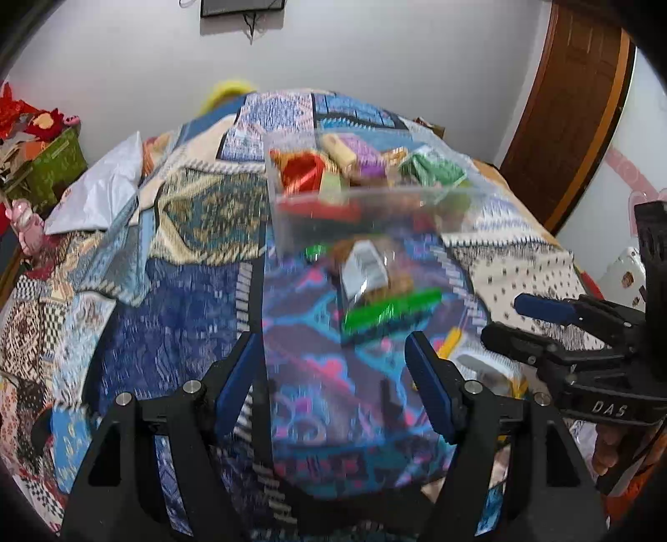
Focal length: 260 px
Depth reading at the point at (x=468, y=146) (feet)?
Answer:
5.6 feet
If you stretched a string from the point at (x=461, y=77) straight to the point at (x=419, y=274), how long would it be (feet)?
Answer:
5.8 feet
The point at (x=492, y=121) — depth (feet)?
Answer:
5.0 feet
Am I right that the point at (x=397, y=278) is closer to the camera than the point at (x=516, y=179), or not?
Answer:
yes
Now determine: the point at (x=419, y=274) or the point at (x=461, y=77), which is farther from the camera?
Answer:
the point at (x=461, y=77)
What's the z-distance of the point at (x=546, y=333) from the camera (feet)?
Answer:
0.6 feet
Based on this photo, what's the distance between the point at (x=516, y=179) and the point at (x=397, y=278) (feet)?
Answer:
7.4 feet
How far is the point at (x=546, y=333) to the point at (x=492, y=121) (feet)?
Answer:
6.9 feet
